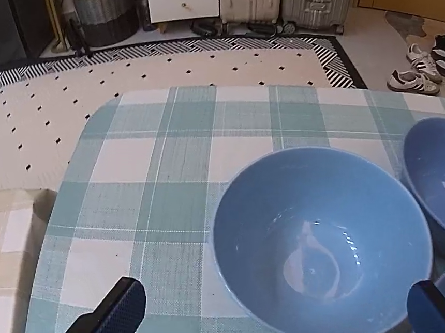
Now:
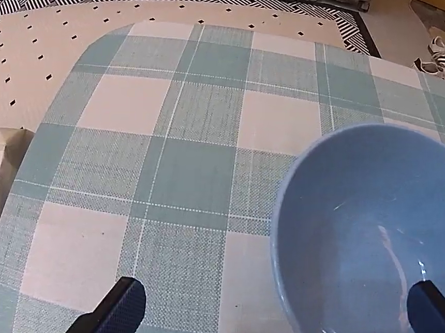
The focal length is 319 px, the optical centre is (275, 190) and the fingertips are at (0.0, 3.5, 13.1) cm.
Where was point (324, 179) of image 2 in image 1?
[257, 195]
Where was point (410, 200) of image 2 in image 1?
[335, 201]
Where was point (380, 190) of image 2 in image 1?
[313, 197]
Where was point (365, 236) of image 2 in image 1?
[306, 234]
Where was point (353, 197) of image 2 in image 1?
[292, 205]
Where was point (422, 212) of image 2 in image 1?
[347, 209]
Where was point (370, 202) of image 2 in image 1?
[306, 207]
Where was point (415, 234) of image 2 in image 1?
[346, 227]
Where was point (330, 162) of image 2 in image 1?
[257, 182]
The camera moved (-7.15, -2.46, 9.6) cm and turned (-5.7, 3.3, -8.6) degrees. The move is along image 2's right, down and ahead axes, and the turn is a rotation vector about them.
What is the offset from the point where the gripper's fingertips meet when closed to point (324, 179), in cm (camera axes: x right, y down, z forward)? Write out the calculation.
Match in image 1: (257, 195)
Lens distortion: small
Without the rotation = (257, 195) rotated by (5.7, -3.3, 8.6) degrees = (240, 159)
Parallax in x = 240 - 324 = -84 px
Pixels from centre = 240 - 275 = -35 px
Depth = (focal length * move right - pixels from centre * move ahead) / parallax = (319 * (-7.15) - (-35) * 9.6) / (-84) = (-2280.85 - (-336)) / (-84) = -1944.85 / (-84) = 23.2 cm
Right of the camera = (x - centre x) * depth / focal length = (324 - 275) * 23.2 / 319 = 3.6 cm
Down from the camera = (y - centre y) * depth / focal length = (179 - 190) * 23.2 / 319 = -0.8 cm
From the fingertips = (right, down, depth) - fingertips = (3.6, -0.8, 23.2) - (0.0, 3.5, 13.1) = (3.6, -4.3, 10.1) cm
Between the fingers? no
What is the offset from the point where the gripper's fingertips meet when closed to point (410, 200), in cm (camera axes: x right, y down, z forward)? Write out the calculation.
Match in image 1: (335, 201)
Lens distortion: too large to triangulate
Depth by eye ≈ 26.8 cm
Right of the camera ≈ 12.1 cm
Down from the camera ≈ 0.9 cm
From the fingertips = (right, down, depth) - fingertips = (12.1, 0.9, 26.8) - (0.0, 3.5, 13.1) = (12.1, -2.6, 13.7) cm
Between the fingers? no
